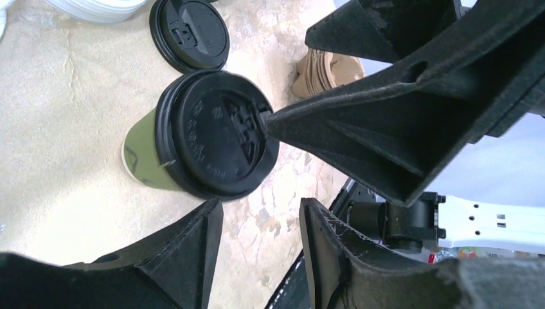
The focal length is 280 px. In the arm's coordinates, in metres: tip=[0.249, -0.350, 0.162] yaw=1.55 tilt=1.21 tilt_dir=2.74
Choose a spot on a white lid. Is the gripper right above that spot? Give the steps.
White lid: pixel (99, 15)
Where the gripper would land: (151, 209)
Offset right in the image ≈ -0.068 m
Offset up in the image ≈ 0.150 m
Image right, in the arm's axes = (cos(yaw), sin(yaw)) = (cos(1.55), sin(1.55)) = (0.021, 1.000)
Image up, in the arm's axes = (-sin(yaw), cos(yaw)) = (-1.000, 0.021)
Move = offset right × image right + offset up × image up = -0.068 × (0.021, 1.000) + 0.150 × (-1.000, 0.021) = (-0.151, -0.065) m
Target = tip + move = (0.249, -0.350) + (-0.151, -0.065) = (0.098, -0.415) m
Length of the move = √((-0.151)² + (-0.065)²) = 0.164 m
Lined up (within 0.02 m)? 0.164 ≥ 0.02, so no
